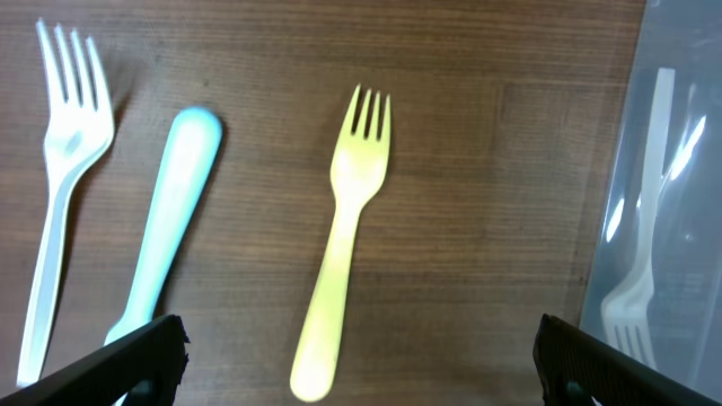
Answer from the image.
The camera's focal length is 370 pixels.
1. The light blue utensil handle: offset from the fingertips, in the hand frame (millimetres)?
left by 78, then up by 25, then forward by 97
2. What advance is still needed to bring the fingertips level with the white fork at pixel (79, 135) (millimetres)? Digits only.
94
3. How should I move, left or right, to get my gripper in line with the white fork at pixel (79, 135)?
left
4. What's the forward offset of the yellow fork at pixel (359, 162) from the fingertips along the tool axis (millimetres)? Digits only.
99
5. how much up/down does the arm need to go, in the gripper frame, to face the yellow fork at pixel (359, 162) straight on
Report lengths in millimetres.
up by 11
